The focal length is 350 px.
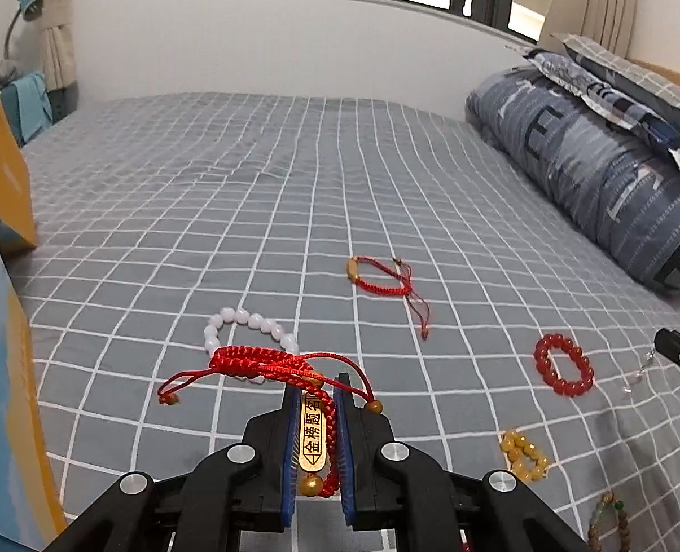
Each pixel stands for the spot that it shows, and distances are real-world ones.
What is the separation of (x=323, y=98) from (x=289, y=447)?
44.61 inches

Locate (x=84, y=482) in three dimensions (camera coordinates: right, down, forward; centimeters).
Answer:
(-15.3, 12.2, 13.8)

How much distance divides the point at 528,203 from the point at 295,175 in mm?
522

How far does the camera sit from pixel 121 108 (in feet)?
2.853

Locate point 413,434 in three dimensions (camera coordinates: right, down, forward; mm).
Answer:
(50, 103, 209)

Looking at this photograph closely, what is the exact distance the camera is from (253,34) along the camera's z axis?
895mm

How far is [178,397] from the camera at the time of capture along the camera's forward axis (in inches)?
7.97

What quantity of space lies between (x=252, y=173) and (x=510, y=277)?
1.468 ft

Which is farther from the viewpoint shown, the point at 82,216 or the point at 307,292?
the point at 82,216

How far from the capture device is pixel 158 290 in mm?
292

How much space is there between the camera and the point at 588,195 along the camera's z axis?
1.903 feet

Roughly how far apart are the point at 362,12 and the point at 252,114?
50.8 cm

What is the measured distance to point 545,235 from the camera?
56.3cm

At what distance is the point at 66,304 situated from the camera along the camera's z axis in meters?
0.250

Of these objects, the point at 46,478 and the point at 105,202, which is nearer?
the point at 46,478

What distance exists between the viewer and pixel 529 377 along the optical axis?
0.265 meters

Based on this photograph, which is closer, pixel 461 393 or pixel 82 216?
pixel 461 393
